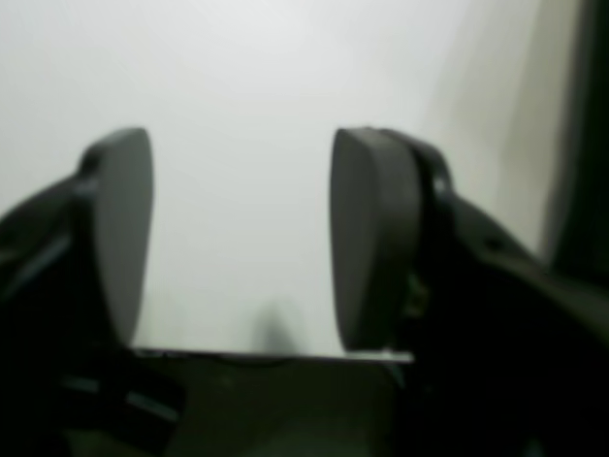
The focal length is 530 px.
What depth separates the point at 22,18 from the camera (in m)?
0.160

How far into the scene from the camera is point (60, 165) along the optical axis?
16.1cm

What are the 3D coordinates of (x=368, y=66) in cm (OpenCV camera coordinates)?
(2.1, -5.3, 17.3)

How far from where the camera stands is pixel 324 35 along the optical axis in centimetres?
17.2

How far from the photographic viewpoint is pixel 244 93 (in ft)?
0.552

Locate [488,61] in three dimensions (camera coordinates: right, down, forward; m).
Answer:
(0.060, -0.055, 0.177)

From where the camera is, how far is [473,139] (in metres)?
0.177

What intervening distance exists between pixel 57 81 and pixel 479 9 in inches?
5.56

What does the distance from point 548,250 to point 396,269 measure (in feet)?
0.353

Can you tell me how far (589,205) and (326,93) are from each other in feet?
0.292

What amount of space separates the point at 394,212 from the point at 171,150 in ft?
0.320

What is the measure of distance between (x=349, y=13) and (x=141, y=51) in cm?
7.0

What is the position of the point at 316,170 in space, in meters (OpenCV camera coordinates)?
(0.003, -0.019, 0.171)

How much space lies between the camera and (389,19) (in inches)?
6.86

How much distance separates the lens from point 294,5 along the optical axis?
17.1 centimetres

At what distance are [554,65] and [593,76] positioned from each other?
0.041ft

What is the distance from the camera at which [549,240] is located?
179 mm

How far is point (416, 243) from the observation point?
0.090 metres
